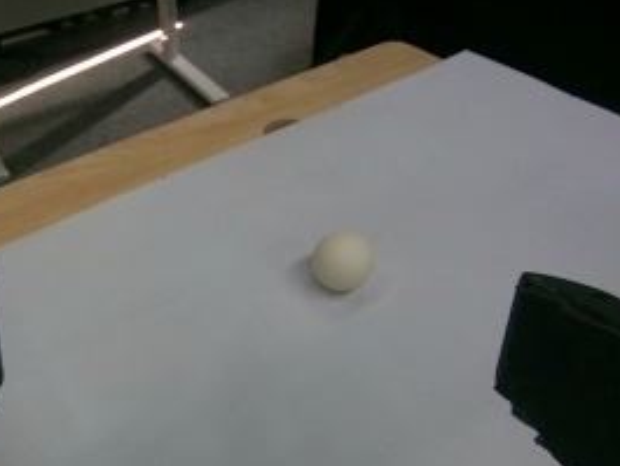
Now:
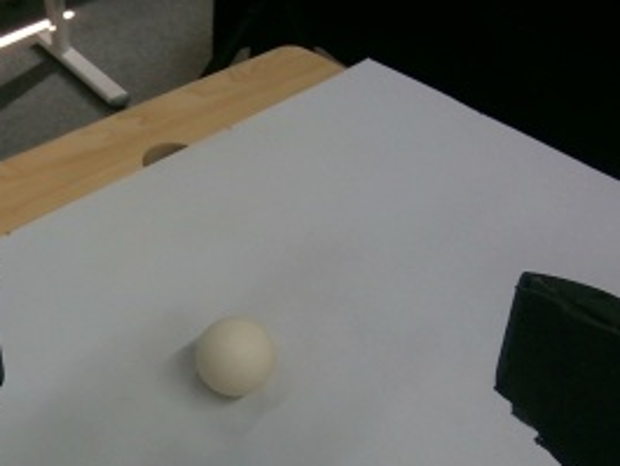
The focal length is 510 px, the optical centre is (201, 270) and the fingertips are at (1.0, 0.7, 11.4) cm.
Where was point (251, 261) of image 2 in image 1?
[354, 204]
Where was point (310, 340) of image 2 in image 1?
[401, 262]
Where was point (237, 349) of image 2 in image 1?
[344, 251]
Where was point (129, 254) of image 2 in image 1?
[256, 194]
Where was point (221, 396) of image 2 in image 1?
[331, 291]
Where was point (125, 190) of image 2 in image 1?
[251, 150]
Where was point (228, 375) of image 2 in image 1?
[337, 271]
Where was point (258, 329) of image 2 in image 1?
[362, 239]
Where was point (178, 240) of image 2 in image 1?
[294, 187]
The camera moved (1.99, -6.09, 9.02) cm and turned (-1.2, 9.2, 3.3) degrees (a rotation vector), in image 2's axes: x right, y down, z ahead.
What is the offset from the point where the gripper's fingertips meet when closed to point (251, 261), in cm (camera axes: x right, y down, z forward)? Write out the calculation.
Match in image 1: (354, 204)
Lens distortion: small
Corrected for the turn = (354, 204) rotated by (1.2, -9.2, -3.3) degrees = (264, 189)
Disparity in y = 189 - 261 = -72 px
Pixels from centre = 189 - 270 = -81 px
Depth = (focal length * move down - pixels from centre * move ahead) / disparity = (510 * (-6.09) - (-81) * 9.02) / (-72) = (-3105.9 - (-730.62)) / (-72) = -2375.28 / (-72) = 33.0 cm
Right of the camera = (x - centre x) * depth / focal length = (251 - 201) * 33.0 / 510 = 3.2 cm
Down from the camera = (y - centre y) * depth / focal length = (261 - 270) * 33.0 / 510 = -0.6 cm
Offset = (right, down, depth) - fingertips = (3.2, -0.6, 33.0) - (1.0, 0.7, 11.4) = (2.2, -1.3, 21.6) cm
Would the fingertips close on that exact spot? no
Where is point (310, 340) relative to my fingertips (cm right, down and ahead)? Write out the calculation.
Match in image 1: (401, 262)
Lens distortion: small
Corrected for the turn = (401, 262) rotated by (1.2, -9.2, -3.3) degrees = (310, 243)
Disparity in y = 243 - 340 = -97 px
Pixels from centre = 243 - 270 = -27 px
Depth = (focal length * move down - pixels from centre * move ahead) / disparity = (510 * (-6.09) - (-27) * 9.02) / (-97) = (-3105.9 - (-243.54)) / (-97) = -2862.36 / (-97) = 29.5 cm
Right of the camera = (x - centre x) * depth / focal length = (310 - 201) * 29.5 / 510 = 6.3 cm
Down from the camera = (y - centre y) * depth / focal length = (340 - 270) * 29.5 / 510 = 4.0 cm
Offset = (right, down, depth) - fingertips = (6.3, 4.0, 29.5) - (1.0, 0.7, 11.4) = (5.3, 3.3, 18.1) cm
Would the fingertips close on that exact spot? no
